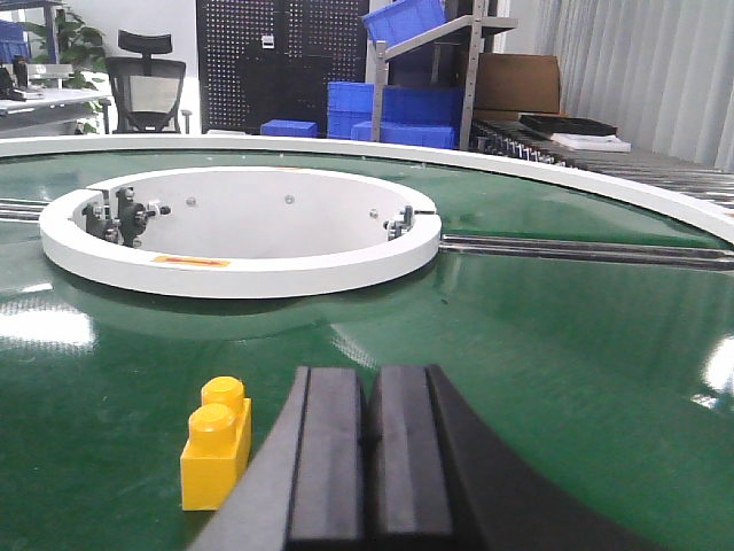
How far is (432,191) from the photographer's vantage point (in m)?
1.27

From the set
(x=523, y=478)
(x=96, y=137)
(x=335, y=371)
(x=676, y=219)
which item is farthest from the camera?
(x=96, y=137)

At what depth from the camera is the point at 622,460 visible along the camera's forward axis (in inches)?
15.73

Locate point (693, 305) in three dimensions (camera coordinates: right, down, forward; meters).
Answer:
(0.389, 0.057, 0.681)

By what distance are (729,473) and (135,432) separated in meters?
0.41

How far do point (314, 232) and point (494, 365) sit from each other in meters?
0.73

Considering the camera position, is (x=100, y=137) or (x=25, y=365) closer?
(x=25, y=365)

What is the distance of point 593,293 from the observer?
27.68 inches

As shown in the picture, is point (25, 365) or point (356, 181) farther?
point (356, 181)

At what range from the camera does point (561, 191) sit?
132.6 cm

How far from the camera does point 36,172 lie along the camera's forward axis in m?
1.21

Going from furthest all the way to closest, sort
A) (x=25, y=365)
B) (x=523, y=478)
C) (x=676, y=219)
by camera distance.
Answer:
(x=676, y=219)
(x=25, y=365)
(x=523, y=478)

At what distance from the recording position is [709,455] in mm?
410

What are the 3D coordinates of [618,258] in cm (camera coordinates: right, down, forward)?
(37.4, 0.2, 84.7)

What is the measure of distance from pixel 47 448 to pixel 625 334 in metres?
0.53

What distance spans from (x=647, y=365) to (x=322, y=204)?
2.525ft

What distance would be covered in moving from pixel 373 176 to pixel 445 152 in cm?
31.6

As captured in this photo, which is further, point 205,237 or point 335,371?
point 205,237

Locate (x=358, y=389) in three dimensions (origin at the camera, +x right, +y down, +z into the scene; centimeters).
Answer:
(-0.1, 2.5, 10.7)

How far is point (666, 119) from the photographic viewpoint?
2.61 metres

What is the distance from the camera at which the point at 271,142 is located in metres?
1.71

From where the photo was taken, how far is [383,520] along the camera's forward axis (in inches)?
3.16

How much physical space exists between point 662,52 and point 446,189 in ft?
6.50
